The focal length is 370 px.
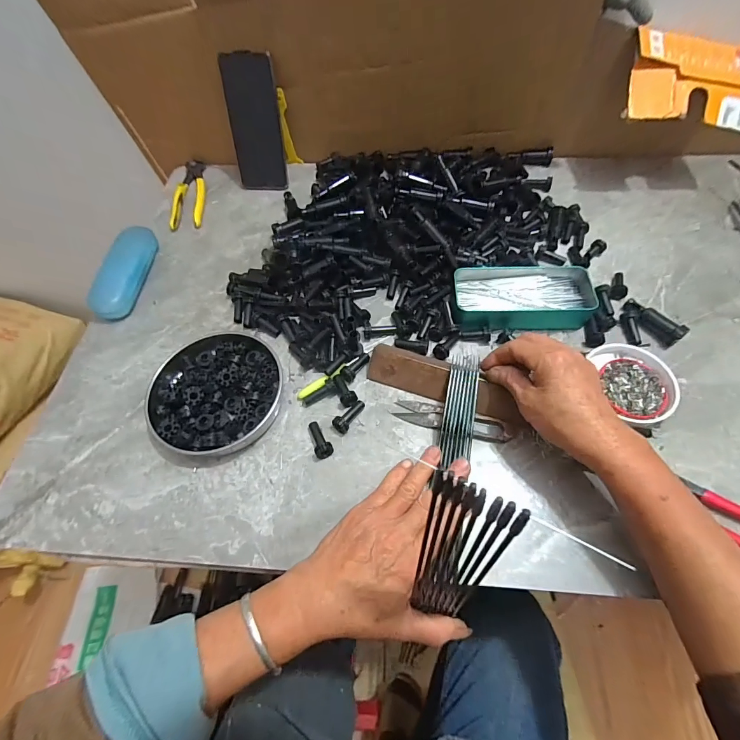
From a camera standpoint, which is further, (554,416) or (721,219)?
(721,219)

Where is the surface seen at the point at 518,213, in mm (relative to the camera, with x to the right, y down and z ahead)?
(208, -219, 513)

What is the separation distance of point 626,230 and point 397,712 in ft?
3.127

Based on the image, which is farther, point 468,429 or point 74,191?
point 74,191

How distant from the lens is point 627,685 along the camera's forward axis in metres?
0.855

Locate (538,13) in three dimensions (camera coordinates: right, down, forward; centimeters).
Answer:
(20.0, -42.4, 43.3)

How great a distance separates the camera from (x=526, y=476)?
0.351 metres

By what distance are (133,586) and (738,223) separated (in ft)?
5.049

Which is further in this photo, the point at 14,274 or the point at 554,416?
the point at 14,274

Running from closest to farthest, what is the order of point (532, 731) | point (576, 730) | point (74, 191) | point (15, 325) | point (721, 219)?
point (532, 731) → point (721, 219) → point (576, 730) → point (15, 325) → point (74, 191)

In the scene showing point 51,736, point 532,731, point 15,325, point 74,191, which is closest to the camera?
point 51,736

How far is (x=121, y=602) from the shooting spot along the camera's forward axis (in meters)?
1.025

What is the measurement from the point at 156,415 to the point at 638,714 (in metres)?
1.196

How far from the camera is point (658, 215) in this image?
1.685 ft

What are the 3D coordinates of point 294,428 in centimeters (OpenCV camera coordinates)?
(-7.9, 6.2, 38.2)

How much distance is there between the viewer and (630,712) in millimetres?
835

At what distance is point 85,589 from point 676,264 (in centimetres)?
151.2

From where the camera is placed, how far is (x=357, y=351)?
41.6 cm

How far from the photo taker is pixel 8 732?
0.729 ft

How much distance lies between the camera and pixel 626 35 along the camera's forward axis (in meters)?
0.461

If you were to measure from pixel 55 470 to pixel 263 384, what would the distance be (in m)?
0.232

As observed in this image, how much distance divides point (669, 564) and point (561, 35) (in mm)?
580

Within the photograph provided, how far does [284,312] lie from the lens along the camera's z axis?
45.0 centimetres
